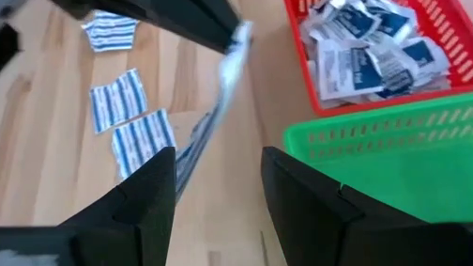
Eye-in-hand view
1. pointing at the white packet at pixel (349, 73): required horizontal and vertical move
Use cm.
right: 10.0 cm / up: 0.3 cm
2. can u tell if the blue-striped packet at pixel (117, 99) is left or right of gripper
left
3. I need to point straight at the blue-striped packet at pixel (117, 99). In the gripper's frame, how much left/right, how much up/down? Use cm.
left: 9.8 cm / down: 5.0 cm
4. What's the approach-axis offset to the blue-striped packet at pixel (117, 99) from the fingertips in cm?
22.4 cm
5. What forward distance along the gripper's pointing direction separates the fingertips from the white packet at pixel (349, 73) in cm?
12.0 cm
